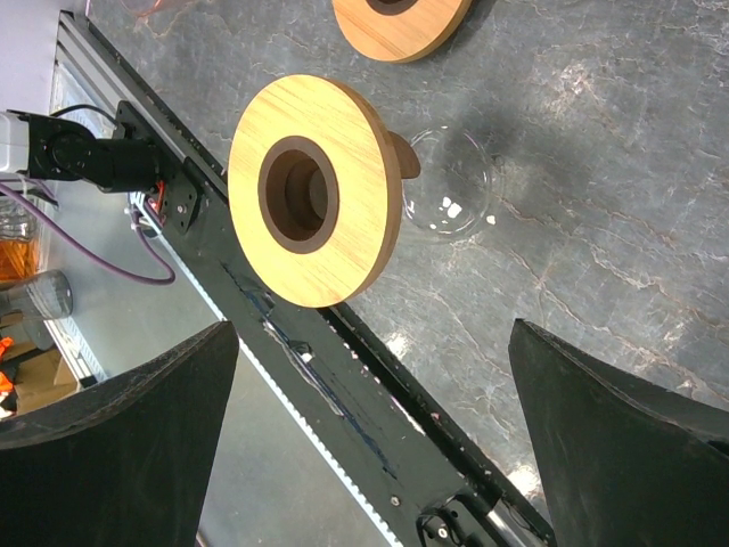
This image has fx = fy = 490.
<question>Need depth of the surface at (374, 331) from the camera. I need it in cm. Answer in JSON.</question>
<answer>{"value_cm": 43.8}</answer>
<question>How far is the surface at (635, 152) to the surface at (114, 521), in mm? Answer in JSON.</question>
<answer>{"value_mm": 303}</answer>
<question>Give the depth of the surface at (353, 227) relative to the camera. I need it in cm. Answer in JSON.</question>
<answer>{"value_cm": 23.8}</answer>
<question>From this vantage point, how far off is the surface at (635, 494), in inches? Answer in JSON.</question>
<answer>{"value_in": 3.0}</answer>
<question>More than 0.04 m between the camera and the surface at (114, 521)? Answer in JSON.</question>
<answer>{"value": true}</answer>
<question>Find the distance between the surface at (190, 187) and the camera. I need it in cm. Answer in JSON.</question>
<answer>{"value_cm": 56.4}</answer>
